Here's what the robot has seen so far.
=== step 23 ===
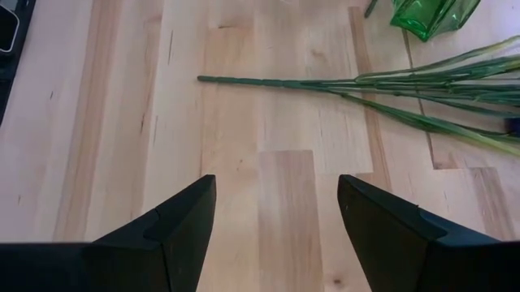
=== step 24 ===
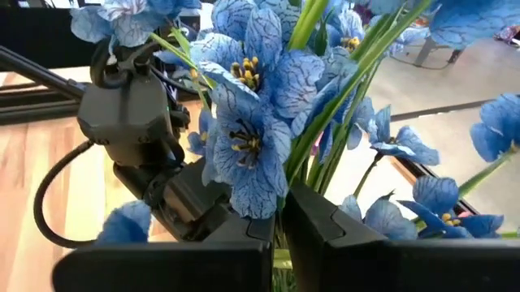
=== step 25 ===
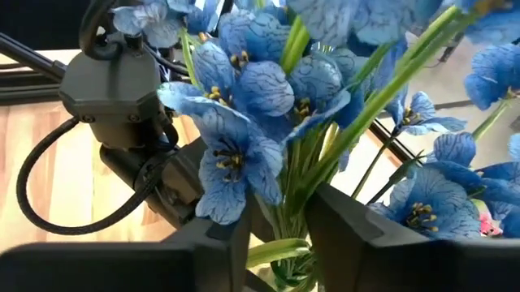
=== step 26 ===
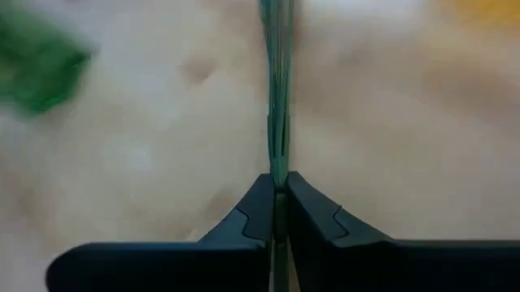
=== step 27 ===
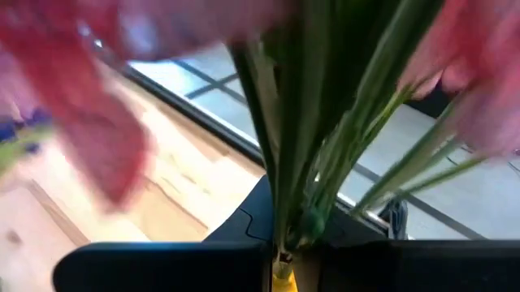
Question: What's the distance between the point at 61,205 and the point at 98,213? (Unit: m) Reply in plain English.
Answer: Approximately 0.048 meters.

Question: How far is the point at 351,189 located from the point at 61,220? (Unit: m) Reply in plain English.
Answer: Roughly 1.461 meters.

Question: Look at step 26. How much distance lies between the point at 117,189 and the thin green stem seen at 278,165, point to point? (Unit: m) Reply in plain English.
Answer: Looks like 0.076 meters.

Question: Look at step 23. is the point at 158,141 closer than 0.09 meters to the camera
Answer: No.

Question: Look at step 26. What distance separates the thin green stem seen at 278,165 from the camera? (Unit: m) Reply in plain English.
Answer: 0.101 meters or so.

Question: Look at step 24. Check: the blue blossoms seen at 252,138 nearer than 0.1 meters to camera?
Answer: Yes.

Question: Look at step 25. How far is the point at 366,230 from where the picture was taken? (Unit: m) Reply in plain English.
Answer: Looks like 0.063 meters.

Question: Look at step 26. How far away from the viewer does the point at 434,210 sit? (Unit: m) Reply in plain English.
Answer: It's about 0.085 meters away.

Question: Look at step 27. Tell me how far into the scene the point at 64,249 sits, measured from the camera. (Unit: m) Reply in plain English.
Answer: Close to 0.287 meters.

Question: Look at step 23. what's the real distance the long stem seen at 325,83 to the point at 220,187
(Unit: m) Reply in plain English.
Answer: Somewhere around 0.120 meters.

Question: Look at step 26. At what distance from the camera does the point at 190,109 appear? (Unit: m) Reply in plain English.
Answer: Its depth is about 0.122 meters.

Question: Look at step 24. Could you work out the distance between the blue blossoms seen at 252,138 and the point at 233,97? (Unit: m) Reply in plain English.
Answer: I get 0.013 meters.

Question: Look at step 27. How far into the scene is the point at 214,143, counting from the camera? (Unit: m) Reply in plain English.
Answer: It's roughly 0.442 meters from the lens.

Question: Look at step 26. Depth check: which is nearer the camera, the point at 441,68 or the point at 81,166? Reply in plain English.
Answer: The point at 441,68 sits closer.

